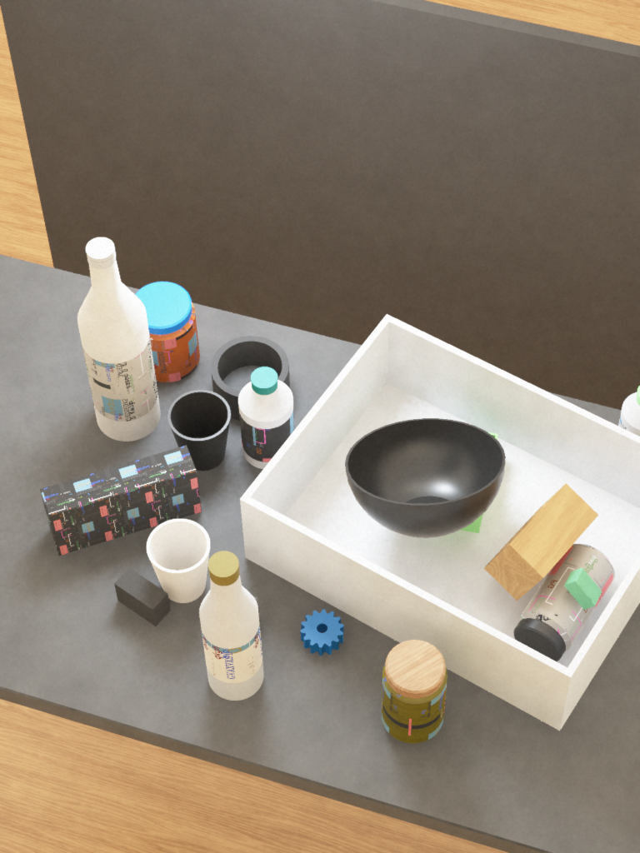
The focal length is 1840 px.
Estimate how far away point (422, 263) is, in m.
2.640
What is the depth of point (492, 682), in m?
1.942
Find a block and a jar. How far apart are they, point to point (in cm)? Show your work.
Block: pixel (142, 596), depth ≈ 199.3 cm
Jar: pixel (171, 330), depth ≈ 212.9 cm
Offset across the image ≈ 29.7 cm
Depth offset = 212.9 - 199.3 = 13.6 cm
Straight-line distance = √(offset across the image² + depth offset²) = √(29.7² + 13.6²) = 32.7 cm
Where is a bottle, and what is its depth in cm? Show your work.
Position in the image: (231, 631)
Edge pixels: (200, 628), (258, 622)
Span in pixels = √((258 - 200)² + (628 - 622)²) = 58 px
Real span ≈ 5.9 cm
Distance = focal length × real span / span in pixels = 1840 × 5.9 / 58 = 187.2 cm
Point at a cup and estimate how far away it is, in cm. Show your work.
Position in the image: (180, 558)
Edge pixels: (178, 519), (178, 602)
Span in pixels = 602 - 519 = 83 px
Real span ≈ 9.5 cm
Distance = focal length × real span / span in pixels = 1840 × 9.5 / 83 = 210.6 cm
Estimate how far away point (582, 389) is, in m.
2.752
